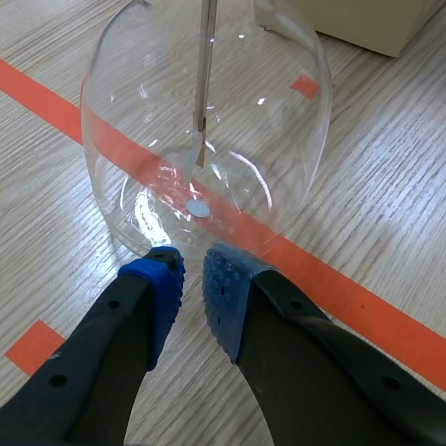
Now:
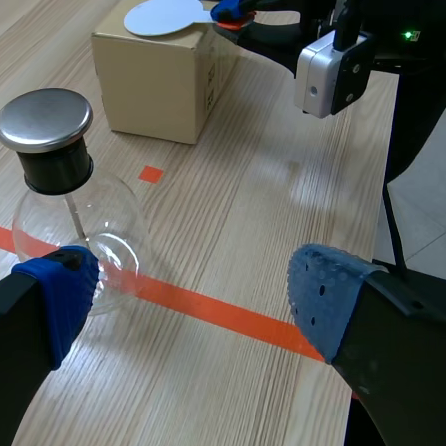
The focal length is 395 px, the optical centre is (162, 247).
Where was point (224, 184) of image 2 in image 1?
[438, 126]
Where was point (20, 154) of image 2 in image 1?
out of view
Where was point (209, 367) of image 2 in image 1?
hidden
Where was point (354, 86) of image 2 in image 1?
out of view
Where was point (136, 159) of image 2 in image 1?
[295, 60]
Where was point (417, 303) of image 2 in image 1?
on the gripper
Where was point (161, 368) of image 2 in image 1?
hidden
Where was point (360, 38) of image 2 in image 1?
out of view
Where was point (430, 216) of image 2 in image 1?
out of view
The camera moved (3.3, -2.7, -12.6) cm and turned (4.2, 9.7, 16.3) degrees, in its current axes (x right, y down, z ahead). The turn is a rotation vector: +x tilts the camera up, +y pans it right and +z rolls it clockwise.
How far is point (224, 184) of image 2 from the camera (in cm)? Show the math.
Same point in image 1: (438, 126)
Lens distortion: too large to triangulate
Estimated depth: about 36.7 cm
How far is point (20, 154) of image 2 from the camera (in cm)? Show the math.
Same point in image 1: out of view, so can't triangulate
Estimated depth: about 20.0 cm
